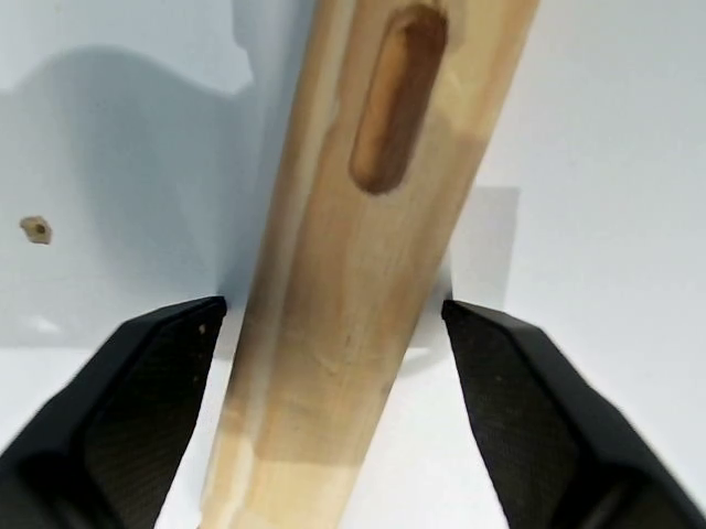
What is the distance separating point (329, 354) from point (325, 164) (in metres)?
0.044

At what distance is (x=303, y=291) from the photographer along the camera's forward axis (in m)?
0.078

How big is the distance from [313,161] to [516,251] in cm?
5.9

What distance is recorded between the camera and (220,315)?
93 millimetres

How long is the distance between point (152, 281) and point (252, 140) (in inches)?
1.85

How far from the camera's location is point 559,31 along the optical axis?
2.91 inches

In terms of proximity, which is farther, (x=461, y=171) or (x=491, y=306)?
(x=491, y=306)

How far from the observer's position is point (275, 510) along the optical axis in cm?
9.6

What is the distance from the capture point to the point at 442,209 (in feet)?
0.241

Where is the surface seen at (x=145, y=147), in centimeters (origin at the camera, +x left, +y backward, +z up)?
(5.0, -8.2, 3.4)

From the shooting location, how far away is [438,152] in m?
0.069

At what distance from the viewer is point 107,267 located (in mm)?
91

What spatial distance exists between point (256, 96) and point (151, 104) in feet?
0.081

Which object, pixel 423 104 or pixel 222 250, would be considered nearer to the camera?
pixel 423 104

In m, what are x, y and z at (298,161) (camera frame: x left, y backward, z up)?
(0.011, -0.071, 0.026)

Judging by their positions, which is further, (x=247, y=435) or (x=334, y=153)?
(x=247, y=435)

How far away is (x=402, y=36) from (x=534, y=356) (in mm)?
65

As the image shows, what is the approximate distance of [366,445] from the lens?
95mm

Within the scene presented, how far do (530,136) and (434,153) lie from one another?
31 mm

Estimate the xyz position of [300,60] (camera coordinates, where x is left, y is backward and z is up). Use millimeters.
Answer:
(11, -79, 53)

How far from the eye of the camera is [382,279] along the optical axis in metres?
0.077
